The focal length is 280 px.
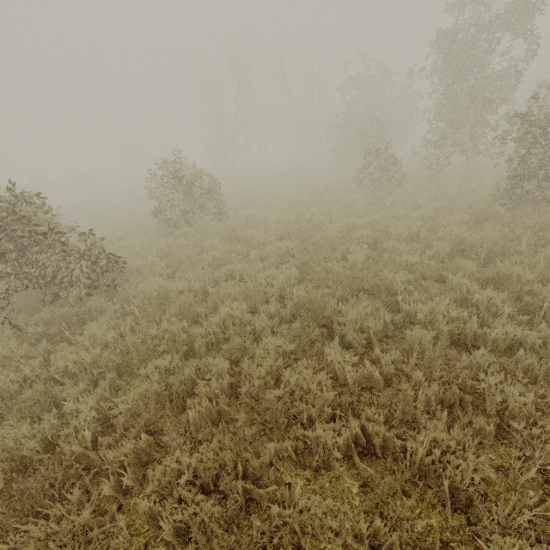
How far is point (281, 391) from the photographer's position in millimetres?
2990

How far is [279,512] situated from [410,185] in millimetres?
12582

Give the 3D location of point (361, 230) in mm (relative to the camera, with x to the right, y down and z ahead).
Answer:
(2327, -1193, 7410)

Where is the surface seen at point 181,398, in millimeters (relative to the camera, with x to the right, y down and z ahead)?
(-1211, 1601, 3570)

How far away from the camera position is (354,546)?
7.27ft

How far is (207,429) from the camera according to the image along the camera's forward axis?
9.84ft

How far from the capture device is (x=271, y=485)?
2.69 m

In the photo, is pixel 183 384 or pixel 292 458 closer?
pixel 292 458

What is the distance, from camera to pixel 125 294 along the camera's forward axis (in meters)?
6.20

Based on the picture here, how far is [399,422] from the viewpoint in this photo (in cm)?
304

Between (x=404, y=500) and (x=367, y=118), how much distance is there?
24120 millimetres

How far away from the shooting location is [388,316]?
4.23 meters

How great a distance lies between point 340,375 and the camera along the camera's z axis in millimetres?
3611

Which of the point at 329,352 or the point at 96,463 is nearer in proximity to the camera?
the point at 96,463

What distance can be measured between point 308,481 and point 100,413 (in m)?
2.71

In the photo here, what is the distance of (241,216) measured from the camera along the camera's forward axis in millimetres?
10844

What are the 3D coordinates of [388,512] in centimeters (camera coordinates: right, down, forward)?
(98, 206, 238)

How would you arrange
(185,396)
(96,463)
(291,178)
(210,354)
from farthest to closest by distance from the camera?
1. (291,178)
2. (210,354)
3. (185,396)
4. (96,463)

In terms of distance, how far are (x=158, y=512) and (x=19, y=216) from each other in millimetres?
6109

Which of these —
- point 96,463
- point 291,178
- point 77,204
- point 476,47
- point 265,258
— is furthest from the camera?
point 77,204

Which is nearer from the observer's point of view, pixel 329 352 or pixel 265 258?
pixel 329 352

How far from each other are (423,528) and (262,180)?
65.7 ft
